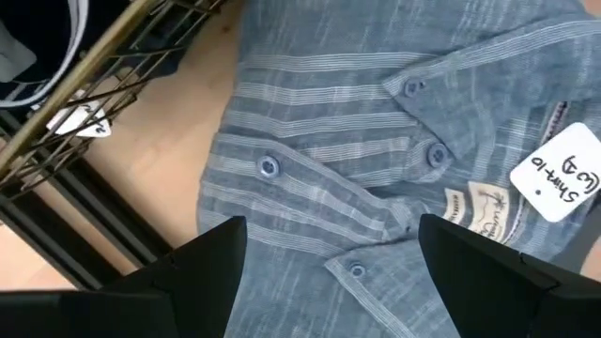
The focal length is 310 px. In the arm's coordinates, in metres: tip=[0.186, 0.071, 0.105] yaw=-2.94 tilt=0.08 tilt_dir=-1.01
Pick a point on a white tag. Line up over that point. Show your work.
White tag: at (554, 177)
Going straight down, the gripper lands at: (326, 185)
Gap right in the picture ≈ 0.126 m
Gap up in the picture ≈ 0.000 m
Picture right, in the arm's axes = (cos(yaw), sin(yaw)) = (cos(-2.94), sin(-2.94)) = (-0.980, -0.200)
Picture up, in the arm's axes = (-sin(yaw), cos(yaw)) = (0.200, -0.980)
Move = gap right × picture right + gap up × picture up = 0.126 × (-0.980, -0.200) + 0.000 × (0.200, -0.980) = (-0.123, -0.025) m
New position = tip + move = (0.186, 0.071) + (-0.123, -0.025) = (0.063, 0.046) m
Length of the move = √((-0.123)² + (-0.025)²) = 0.126 m
Lined up to begin with (within 0.02 m)? 0.126 ≥ 0.02, so no
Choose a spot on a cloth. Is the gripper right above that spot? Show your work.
Cloth: at (404, 94)
Going straight down, the gripper lands at: (326, 185)
Gap right in the picture ≈ 0.039 m
Gap up in the picture ≈ 0.044 m
Picture right, in the arm's axes = (cos(yaw), sin(yaw)) = (cos(-2.94), sin(-2.94)) = (-0.980, -0.200)
Picture up, in the arm's axes = (-sin(yaw), cos(yaw)) = (0.200, -0.980)
Move = gap right × picture right + gap up × picture up = 0.039 × (-0.980, -0.200) + 0.044 × (0.200, -0.980) = (-0.029, -0.051) m
New position = tip + move = (0.186, 0.071) + (-0.029, -0.051) = (0.157, 0.020) m
Length of the move = √((-0.029)² + (-0.051)²) = 0.059 m
Lined up (within 0.02 m)? 0.059 ≥ 0.02, so no
